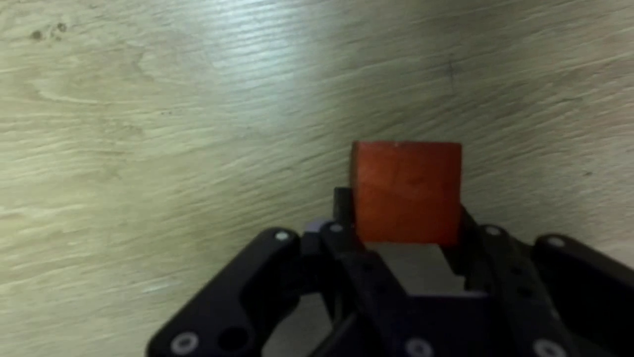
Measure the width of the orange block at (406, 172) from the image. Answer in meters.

0.041 meters

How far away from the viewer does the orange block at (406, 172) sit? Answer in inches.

5.6 inches

